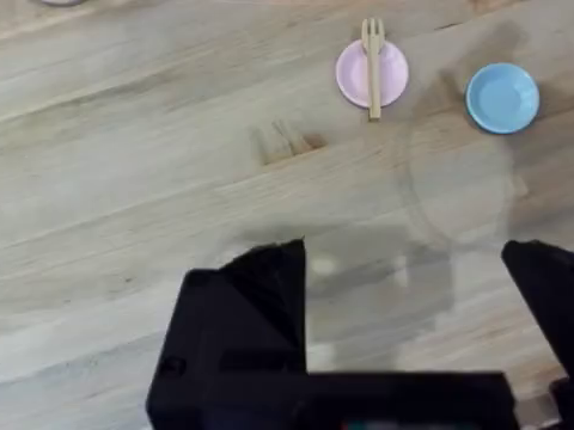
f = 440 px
Relative to the camera, the spot at pixel (429, 111) sits at a depth of 482 mm.
The plate at (352, 77) sits 483 mm from the camera.
Measured from the camera, the spot at pixel (116, 171) is 490 mm away.
Relative to the camera, the spot at pixel (244, 185) sits at a depth of 482 mm.
The vector from the spot at pixel (244, 185) to the plate at (352, 77) has a length of 170 mm.
The spot at pixel (128, 311) sits 475 mm from the camera.
The spot at pixel (521, 220) and the spot at pixel (429, 111) sit about 157 mm from each other.
